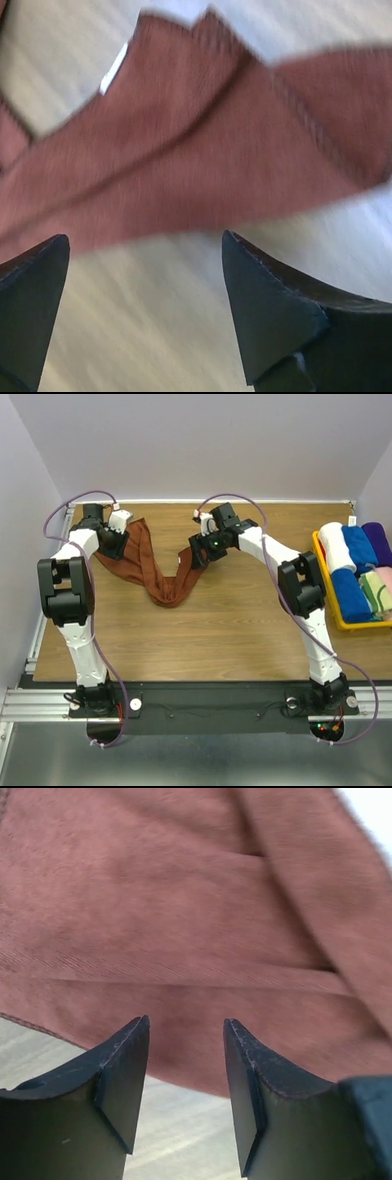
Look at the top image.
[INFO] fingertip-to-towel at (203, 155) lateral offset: right by 0.030 meters
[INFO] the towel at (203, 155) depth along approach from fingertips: 0.040 meters
